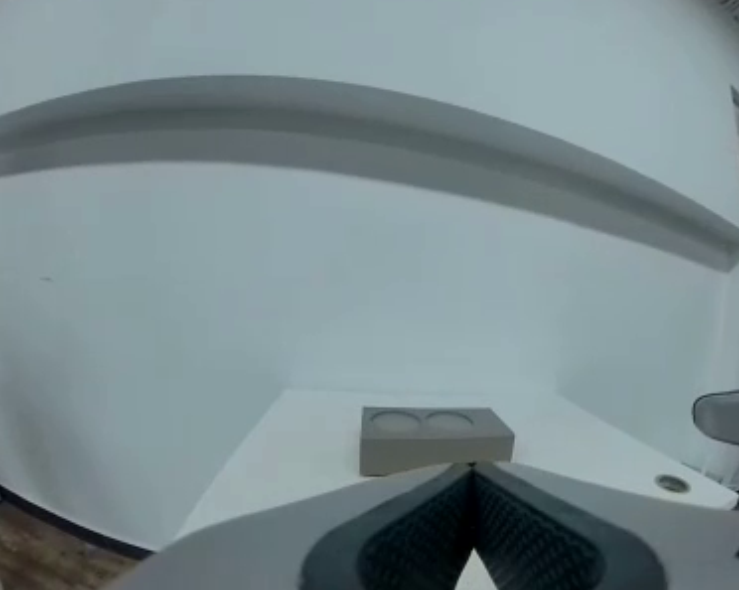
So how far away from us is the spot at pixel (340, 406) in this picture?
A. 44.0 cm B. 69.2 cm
B. 69.2 cm
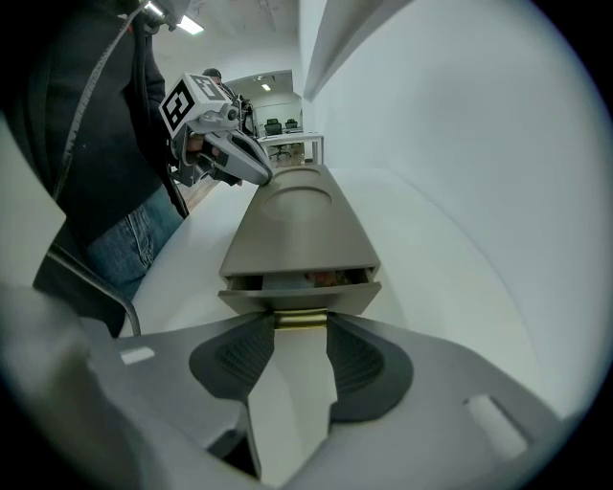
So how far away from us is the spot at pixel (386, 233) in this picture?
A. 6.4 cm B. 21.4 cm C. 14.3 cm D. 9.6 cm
B. 21.4 cm
